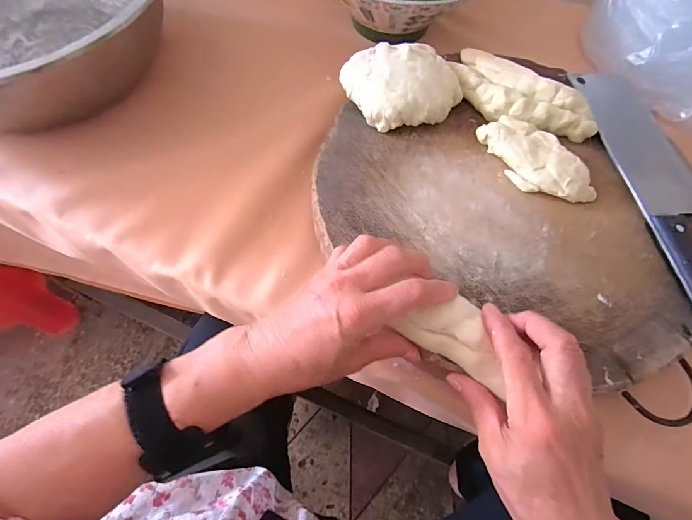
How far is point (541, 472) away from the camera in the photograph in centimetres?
21.0

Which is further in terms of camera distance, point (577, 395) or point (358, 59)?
point (358, 59)

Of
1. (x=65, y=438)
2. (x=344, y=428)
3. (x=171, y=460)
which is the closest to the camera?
(x=65, y=438)

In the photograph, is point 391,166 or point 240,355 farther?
point 391,166

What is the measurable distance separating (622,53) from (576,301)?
34.6 centimetres

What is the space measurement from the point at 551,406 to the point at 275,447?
36.2 centimetres

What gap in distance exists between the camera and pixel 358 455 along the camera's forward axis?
915 mm

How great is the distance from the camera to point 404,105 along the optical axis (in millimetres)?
350

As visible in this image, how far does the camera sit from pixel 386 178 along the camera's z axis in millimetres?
349

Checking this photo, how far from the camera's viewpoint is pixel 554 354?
226 millimetres

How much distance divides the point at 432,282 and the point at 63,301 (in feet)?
3.613

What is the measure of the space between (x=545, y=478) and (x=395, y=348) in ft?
0.368

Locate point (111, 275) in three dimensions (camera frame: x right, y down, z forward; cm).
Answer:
(-40.0, 2.6, 65.1)

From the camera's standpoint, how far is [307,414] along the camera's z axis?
0.951 meters

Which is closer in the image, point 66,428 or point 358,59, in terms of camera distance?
point 66,428

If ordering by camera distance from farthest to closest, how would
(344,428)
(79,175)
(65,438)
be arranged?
(344,428), (79,175), (65,438)

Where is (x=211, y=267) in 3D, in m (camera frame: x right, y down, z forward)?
(-0.120, 0.007, 0.341)

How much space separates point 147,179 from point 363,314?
283 millimetres

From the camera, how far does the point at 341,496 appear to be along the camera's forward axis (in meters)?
0.875

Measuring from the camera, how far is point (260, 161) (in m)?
0.396

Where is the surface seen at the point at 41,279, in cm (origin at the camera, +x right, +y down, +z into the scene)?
(-73.5, 4.6, 92.1)

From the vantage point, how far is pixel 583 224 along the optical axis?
1.098 feet

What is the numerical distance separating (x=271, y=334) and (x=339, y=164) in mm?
180
